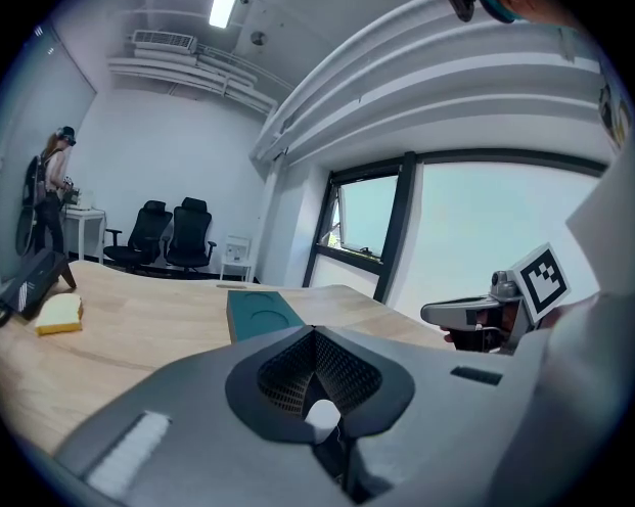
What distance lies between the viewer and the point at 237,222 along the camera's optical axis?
7.265 ft

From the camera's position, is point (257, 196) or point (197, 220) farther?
point (257, 196)

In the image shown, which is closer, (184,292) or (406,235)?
(184,292)

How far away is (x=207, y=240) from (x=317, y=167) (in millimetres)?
1854

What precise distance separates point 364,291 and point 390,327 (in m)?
0.732

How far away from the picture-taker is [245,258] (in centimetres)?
221.6

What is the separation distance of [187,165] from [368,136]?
2288 millimetres

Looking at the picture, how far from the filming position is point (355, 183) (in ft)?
5.114

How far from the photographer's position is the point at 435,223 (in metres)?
0.883

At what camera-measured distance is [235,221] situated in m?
2.191

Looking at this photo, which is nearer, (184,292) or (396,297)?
(184,292)

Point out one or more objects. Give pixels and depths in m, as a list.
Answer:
- box (258,313): 0.318 m

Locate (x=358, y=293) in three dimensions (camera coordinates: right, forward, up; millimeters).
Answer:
(240, 875, -238)

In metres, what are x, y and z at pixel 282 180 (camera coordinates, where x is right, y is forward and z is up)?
(-0.535, 2.216, 1.131)

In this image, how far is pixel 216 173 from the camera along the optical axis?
6.073ft

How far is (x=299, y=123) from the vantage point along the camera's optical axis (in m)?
1.175

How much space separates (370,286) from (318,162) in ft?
4.489

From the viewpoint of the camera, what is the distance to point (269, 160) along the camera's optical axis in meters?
2.092
